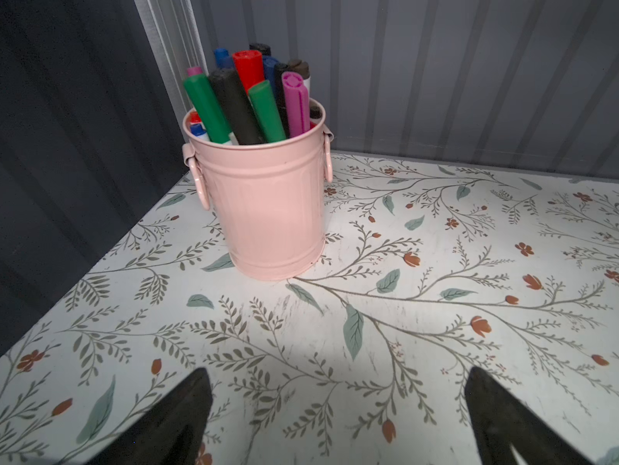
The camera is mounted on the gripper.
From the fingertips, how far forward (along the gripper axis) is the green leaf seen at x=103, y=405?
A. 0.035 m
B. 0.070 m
A. 0.035 m
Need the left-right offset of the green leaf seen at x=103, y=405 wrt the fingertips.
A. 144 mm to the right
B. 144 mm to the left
B. 144 mm to the left
